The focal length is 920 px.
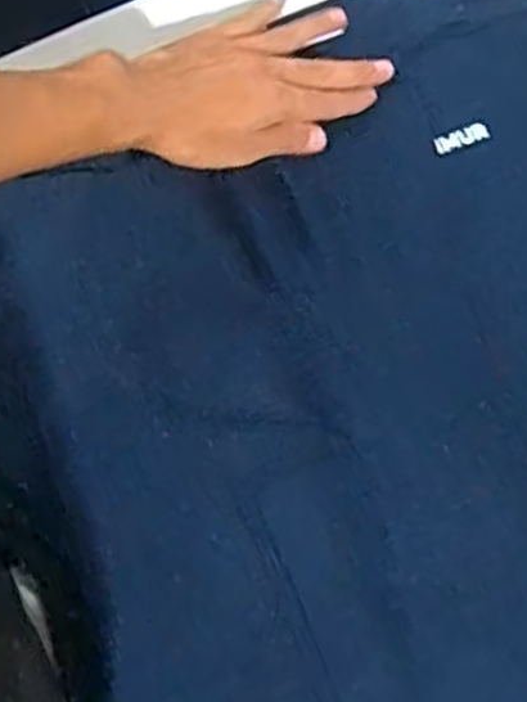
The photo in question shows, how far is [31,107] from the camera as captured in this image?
0.45 metres

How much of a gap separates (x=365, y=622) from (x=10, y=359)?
0.27 metres

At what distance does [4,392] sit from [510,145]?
36.6cm

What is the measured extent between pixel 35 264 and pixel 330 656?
29.9cm

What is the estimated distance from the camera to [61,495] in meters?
0.59

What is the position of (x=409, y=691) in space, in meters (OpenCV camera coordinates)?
(0.087, 0.199, 0.590)

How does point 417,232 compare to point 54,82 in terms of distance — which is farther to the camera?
point 417,232

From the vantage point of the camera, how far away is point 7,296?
0.59 metres

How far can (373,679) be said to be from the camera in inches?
22.92

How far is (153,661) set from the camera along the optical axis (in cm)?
56.1

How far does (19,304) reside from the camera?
59.6cm

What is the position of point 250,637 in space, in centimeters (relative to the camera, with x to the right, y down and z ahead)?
(-0.8, 16.2, 56.8)

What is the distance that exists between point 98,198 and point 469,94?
0.846ft

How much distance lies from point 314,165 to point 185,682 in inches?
12.54

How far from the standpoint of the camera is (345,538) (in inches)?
23.59

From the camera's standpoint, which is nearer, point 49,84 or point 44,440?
point 49,84

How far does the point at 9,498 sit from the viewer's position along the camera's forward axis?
588 millimetres

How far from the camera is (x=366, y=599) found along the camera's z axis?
1.944 ft

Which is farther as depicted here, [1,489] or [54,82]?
[1,489]

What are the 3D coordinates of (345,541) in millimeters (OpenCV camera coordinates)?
(51, 115, 598)

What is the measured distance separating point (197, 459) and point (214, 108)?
221mm
